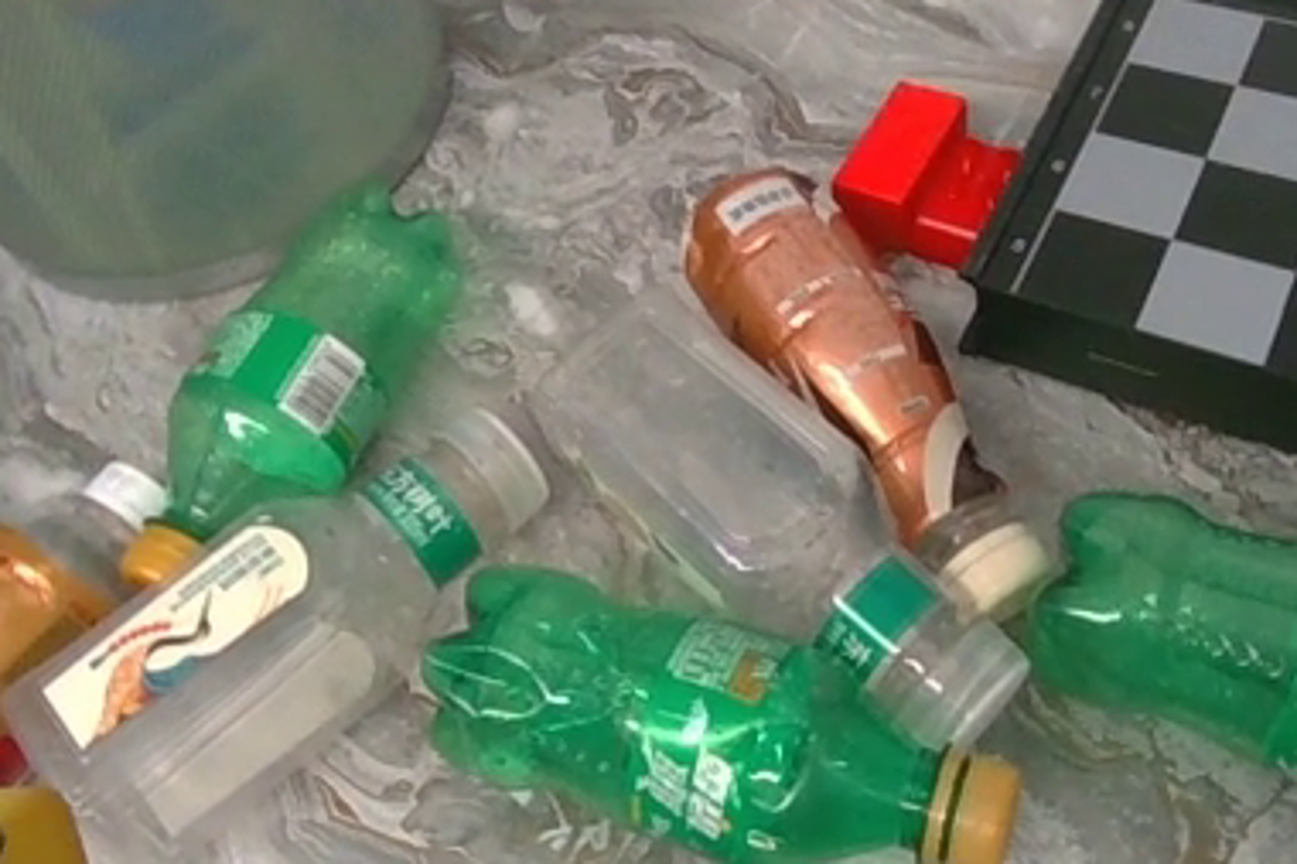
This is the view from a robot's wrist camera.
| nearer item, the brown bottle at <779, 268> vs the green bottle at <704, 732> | The green bottle |
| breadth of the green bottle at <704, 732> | 56 millimetres |
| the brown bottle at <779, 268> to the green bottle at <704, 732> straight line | 154 millimetres |
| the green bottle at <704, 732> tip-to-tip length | 159 millimetres |
